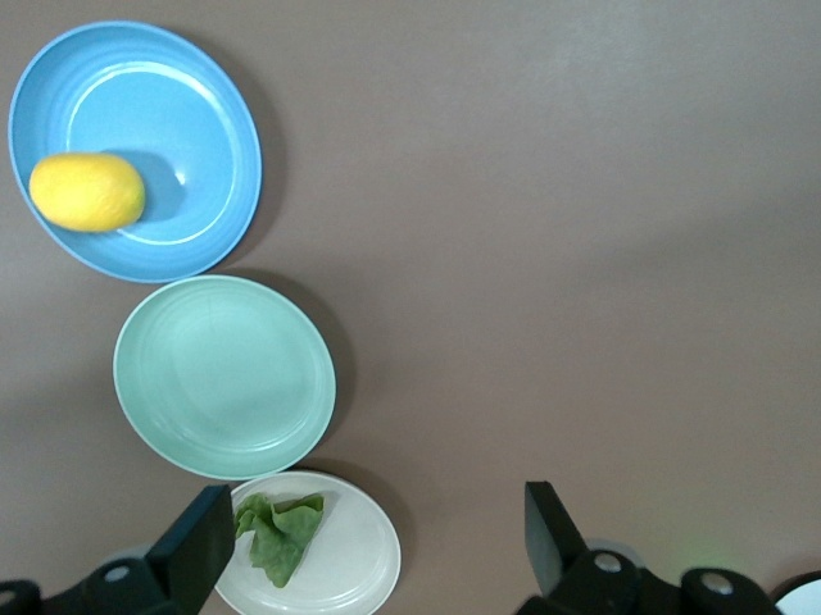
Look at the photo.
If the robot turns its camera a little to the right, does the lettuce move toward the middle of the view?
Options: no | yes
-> no
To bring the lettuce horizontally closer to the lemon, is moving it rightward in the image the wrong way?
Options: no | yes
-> yes
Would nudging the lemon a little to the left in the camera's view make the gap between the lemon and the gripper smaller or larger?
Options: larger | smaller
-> larger
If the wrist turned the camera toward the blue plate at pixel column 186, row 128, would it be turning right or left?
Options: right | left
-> left
